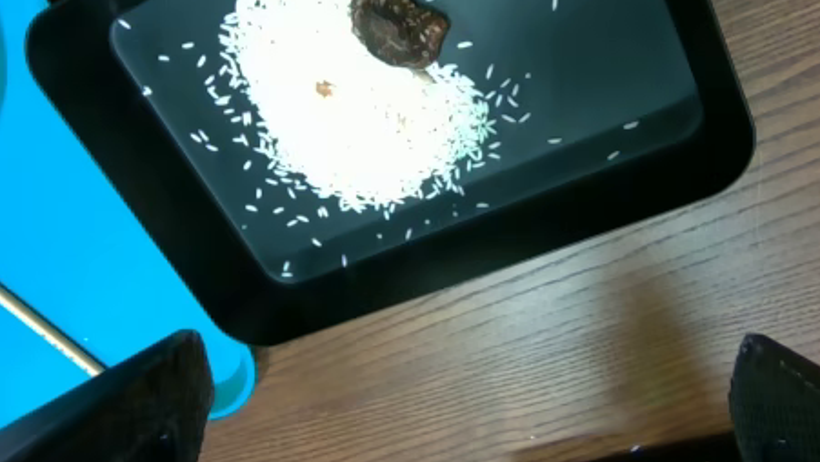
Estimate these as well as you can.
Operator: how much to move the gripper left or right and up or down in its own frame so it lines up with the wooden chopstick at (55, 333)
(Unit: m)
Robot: left 0.260 and down 0.187
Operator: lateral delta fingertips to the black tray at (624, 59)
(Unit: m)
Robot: right 0.069
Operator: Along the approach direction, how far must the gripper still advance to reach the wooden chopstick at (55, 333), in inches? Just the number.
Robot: 8.3
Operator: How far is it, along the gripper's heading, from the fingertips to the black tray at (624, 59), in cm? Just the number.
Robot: 18.6
